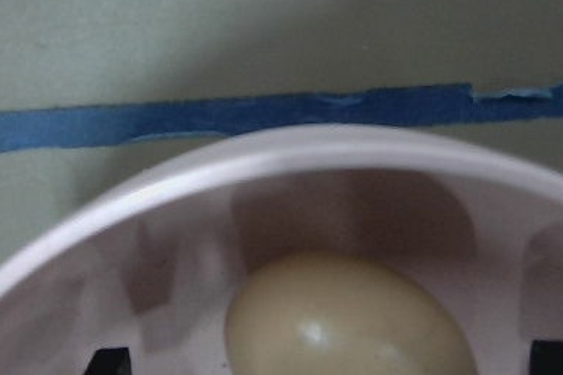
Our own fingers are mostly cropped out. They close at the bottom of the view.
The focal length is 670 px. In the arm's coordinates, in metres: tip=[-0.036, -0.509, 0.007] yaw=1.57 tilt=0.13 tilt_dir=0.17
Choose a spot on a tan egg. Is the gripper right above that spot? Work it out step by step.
Tan egg: pixel (356, 361)
Going straight down, the gripper lands at: (326, 364)
Gap right in the image ≈ 0.004 m
Gap up in the image ≈ 0.016 m
Image right, in the arm's axes = (cos(yaw), sin(yaw)) = (cos(1.57), sin(1.57)) = (0.001, 1.000)
Image up, in the arm's axes = (-sin(yaw), cos(yaw)) = (-1.000, 0.001)
Move = gap right × image right + gap up × image up = 0.004 × (0.001, 1.000) + 0.016 × (-1.000, 0.001) = (-0.016, 0.004) m
Target = tip + move = (-0.036, -0.509) + (-0.016, 0.004) = (-0.052, -0.505) m
Distance to move = √((-0.016)² + 0.004²) = 0.016 m
Lined up (within 0.02 m)? 0.016 < 0.02, so yes
